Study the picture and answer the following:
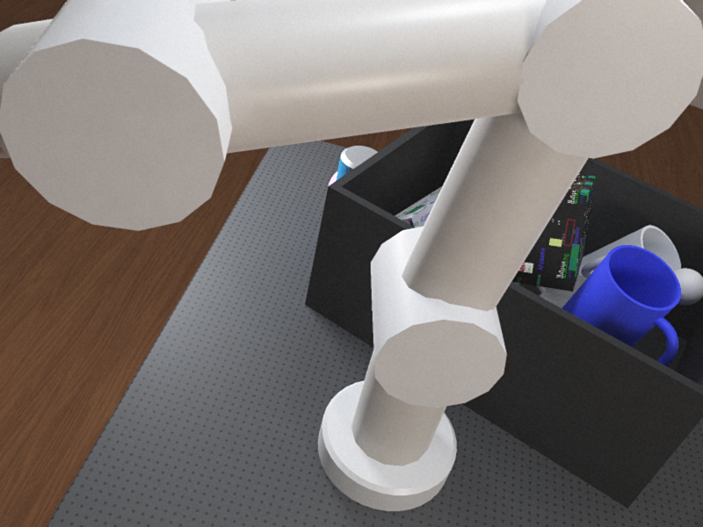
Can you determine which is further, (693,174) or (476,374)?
(693,174)

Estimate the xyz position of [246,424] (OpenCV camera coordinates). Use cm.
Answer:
(-10.2, 15.7, 69.8)

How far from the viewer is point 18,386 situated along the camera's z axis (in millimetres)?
1385

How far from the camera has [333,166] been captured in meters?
1.064

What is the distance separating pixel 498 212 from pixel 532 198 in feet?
0.077

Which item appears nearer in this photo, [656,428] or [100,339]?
[656,428]

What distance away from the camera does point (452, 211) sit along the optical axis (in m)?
0.487

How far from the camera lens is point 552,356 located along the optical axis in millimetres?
669

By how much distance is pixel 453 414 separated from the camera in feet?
2.477

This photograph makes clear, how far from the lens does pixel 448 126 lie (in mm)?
921

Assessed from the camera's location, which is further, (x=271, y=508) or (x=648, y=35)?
(x=271, y=508)

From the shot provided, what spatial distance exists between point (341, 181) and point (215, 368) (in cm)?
23.2

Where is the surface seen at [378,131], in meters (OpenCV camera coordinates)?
(0.015, -0.073, 0.397)

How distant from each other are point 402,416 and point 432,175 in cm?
44.5

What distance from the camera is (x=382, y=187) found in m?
0.832

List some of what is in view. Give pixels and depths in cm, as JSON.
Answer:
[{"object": "mug", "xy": [620, 308], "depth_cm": 66.9}, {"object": "ball", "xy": [690, 285], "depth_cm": 75.8}]

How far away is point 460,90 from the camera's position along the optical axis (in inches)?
14.88

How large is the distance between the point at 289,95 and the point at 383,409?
0.336 metres
